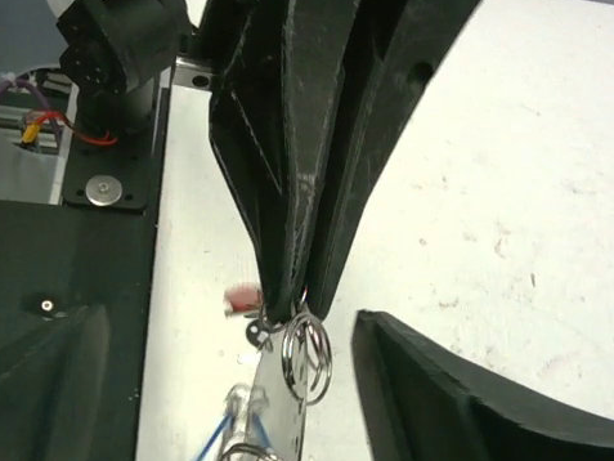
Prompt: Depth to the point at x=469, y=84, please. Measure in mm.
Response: 632 mm.

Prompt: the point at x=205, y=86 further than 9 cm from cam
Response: Yes.

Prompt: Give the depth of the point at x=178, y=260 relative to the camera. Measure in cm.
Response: 45.0 cm.

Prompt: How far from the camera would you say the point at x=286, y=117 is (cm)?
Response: 15.2 cm.

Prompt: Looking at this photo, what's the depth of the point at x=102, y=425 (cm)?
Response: 37.8 cm.

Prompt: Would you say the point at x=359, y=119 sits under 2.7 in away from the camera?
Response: No.

